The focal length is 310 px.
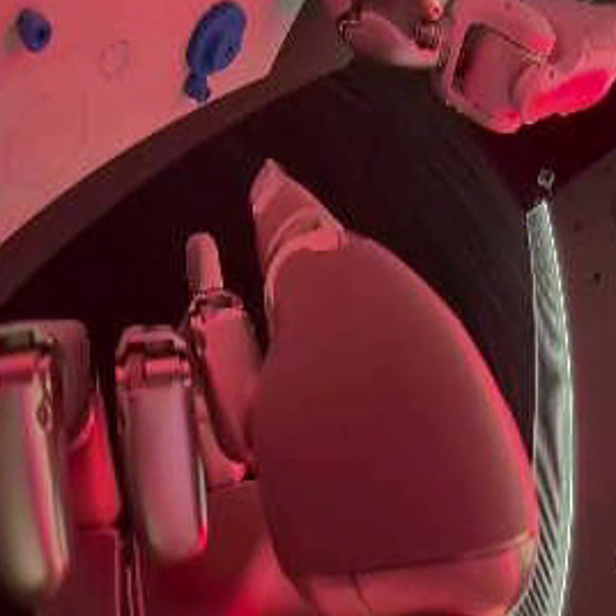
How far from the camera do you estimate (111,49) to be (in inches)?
5.46

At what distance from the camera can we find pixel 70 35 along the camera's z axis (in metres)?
0.106

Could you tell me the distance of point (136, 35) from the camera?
14.8 cm

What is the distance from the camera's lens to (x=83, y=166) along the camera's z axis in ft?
0.621

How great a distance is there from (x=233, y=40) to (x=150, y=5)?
91 mm

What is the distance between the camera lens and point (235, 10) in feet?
0.655

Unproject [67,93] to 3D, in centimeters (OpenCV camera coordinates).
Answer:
(-14.3, -10.3, 13.1)

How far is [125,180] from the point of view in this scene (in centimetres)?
27.6

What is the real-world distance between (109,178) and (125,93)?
0.099 metres

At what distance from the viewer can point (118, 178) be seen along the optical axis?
0.263 meters

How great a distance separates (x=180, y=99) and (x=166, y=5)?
0.329ft

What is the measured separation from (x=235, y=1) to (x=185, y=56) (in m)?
0.057

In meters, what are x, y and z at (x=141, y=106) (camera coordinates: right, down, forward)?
(-0.133, -0.129, 0.204)

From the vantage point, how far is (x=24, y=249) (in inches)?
7.51

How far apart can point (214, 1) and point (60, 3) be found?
0.127 metres

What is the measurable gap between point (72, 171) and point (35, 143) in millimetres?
50

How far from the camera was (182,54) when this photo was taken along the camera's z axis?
0.200 meters

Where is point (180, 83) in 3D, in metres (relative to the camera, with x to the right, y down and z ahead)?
(-0.110, -0.157, 0.226)
